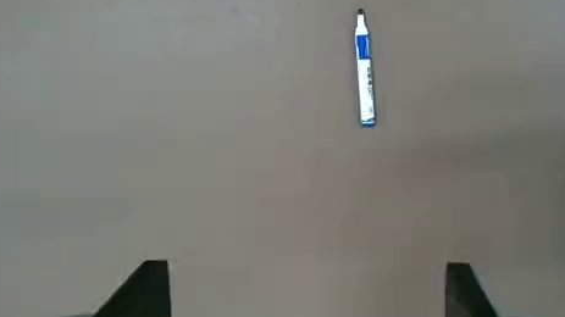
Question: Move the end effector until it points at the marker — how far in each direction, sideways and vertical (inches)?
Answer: 1.4 inches right; 2.1 inches up

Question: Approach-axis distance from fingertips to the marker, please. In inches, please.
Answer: 15.9 inches

